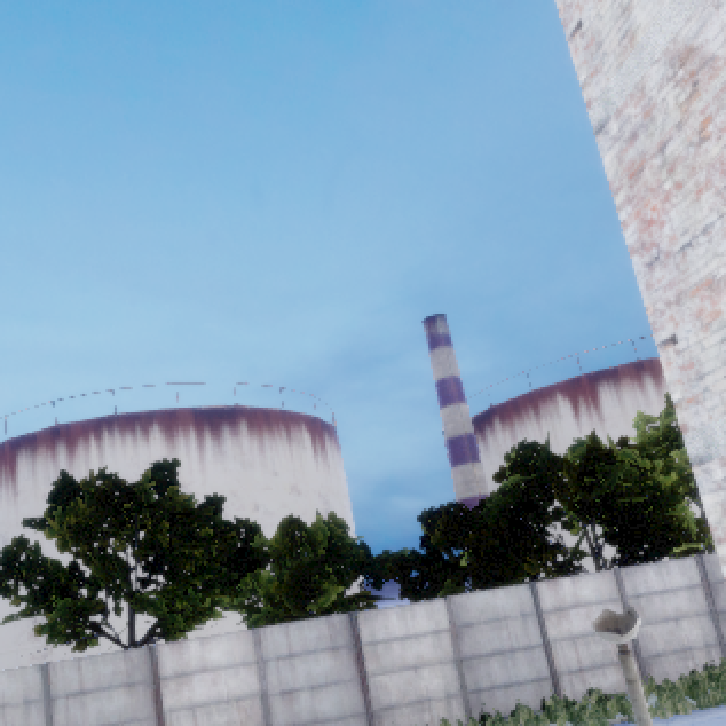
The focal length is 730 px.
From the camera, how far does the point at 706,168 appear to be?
6.53m

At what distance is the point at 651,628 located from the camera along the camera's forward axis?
75.1ft

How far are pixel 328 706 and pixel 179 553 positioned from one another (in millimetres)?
6357

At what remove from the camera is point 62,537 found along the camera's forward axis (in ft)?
66.6

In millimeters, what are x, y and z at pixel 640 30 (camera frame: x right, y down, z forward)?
(2474, -2952, 7260)

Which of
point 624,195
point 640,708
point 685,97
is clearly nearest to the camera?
point 640,708

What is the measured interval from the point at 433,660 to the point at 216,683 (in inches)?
251

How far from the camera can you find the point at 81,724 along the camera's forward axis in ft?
59.9

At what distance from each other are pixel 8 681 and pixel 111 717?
9.60 feet

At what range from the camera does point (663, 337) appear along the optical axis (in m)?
7.15

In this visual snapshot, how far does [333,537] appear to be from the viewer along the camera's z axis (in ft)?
93.5

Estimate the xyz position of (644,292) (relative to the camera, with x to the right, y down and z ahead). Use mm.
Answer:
(2663, -621, 7375)

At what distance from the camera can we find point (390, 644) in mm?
20786

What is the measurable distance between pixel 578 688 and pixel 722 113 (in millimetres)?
19731

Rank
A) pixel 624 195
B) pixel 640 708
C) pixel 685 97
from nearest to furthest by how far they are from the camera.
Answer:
pixel 640 708, pixel 685 97, pixel 624 195

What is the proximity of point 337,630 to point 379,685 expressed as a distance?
1939 mm

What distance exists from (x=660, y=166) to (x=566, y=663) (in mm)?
18761

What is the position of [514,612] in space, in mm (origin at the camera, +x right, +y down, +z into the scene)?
(4551, 7767, 22131)

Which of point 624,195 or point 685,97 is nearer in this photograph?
point 685,97

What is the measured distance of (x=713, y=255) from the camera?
649 cm

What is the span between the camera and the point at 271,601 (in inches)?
1091
